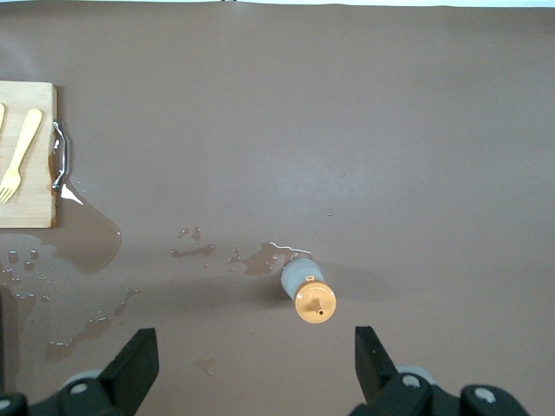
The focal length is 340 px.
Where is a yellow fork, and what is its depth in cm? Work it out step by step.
Position in the image: (20, 153)
Endpoints: (3, 203), (39, 109)
Span in pixels = sqrt((39 - 3)^2 + (203 - 109)^2) = 101 px
Actual span ≈ 16.3 cm
Depth = focal length * actual span / span in pixels = 340 * 16.3 / 101 = 54.9 cm
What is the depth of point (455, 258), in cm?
60.4
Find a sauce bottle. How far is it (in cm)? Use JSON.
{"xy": [310, 292], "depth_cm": 42.7}
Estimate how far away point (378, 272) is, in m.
0.596
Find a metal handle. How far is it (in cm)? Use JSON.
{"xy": [64, 154], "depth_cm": 55.7}
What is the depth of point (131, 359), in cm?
12.2
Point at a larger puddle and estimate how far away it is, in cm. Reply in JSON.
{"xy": [91, 238], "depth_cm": 56.5}
